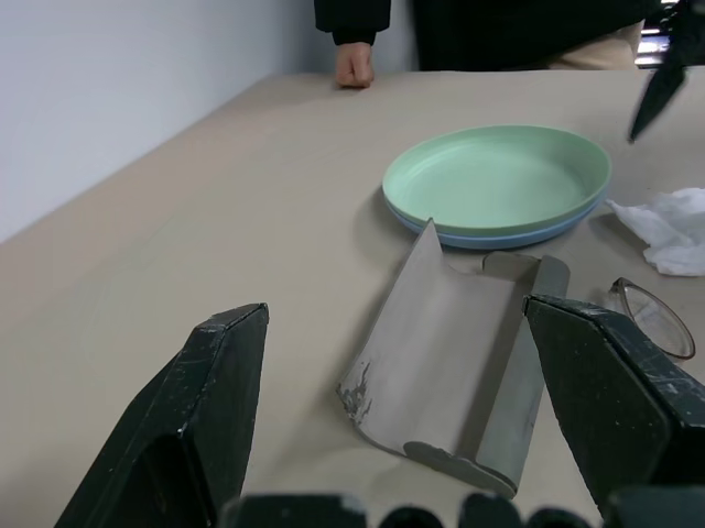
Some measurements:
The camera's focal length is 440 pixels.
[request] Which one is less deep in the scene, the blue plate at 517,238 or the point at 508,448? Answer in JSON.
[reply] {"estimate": "point at 508,448"}
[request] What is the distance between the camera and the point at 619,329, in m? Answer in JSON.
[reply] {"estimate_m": 0.076}
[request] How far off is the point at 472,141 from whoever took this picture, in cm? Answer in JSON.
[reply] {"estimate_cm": 44.8}
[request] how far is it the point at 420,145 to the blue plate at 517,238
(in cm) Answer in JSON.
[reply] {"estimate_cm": 16.8}
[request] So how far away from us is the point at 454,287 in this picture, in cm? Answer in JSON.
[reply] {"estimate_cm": 30.8}
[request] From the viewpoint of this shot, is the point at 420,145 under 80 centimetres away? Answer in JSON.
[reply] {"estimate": true}
